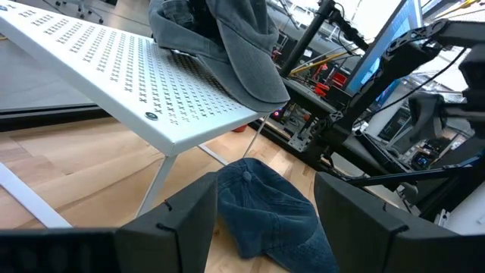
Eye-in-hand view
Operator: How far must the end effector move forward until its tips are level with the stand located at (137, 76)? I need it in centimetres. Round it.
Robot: 14 centimetres in the pointing direction.
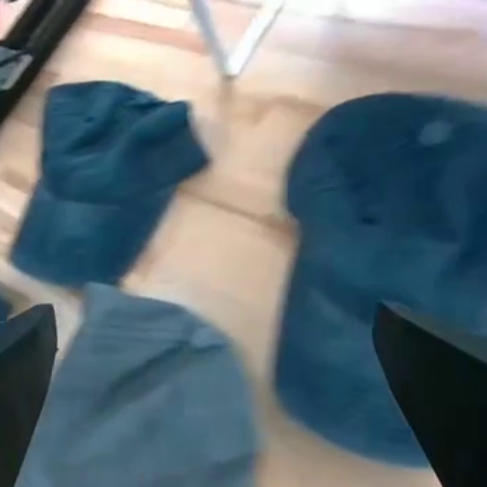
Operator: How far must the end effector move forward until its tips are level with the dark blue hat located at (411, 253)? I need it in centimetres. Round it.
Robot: 18 centimetres in the pointing direction.
